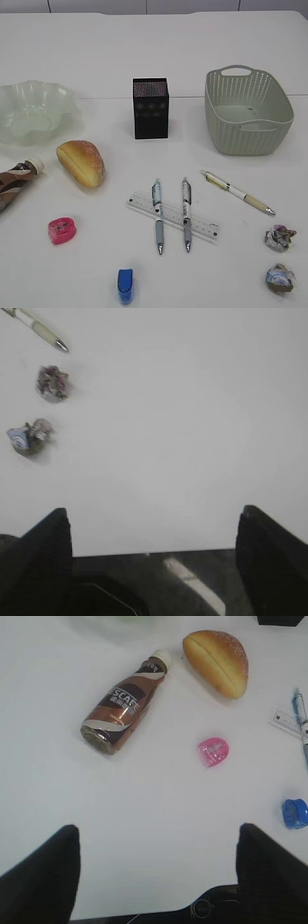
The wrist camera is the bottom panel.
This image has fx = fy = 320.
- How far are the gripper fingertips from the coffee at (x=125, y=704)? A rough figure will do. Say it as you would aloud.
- three hundred two millimetres
